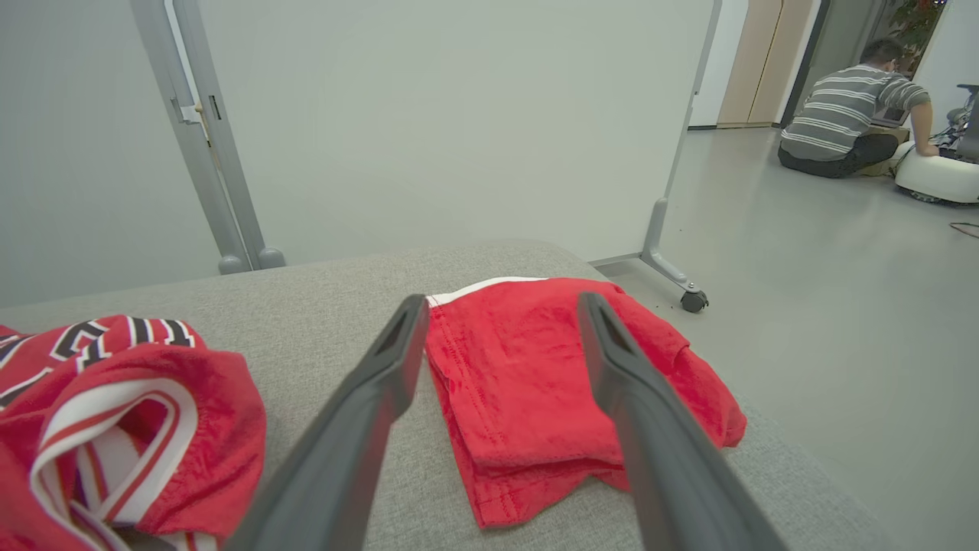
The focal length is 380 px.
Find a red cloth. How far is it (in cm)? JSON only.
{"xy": [531, 431], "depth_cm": 19.2}
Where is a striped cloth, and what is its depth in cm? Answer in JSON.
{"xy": [861, 89], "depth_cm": 174.0}
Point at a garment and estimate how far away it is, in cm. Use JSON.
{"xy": [174, 415], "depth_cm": 16.2}
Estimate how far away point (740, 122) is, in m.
3.241
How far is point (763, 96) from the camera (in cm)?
315.1
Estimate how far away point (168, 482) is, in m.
0.155
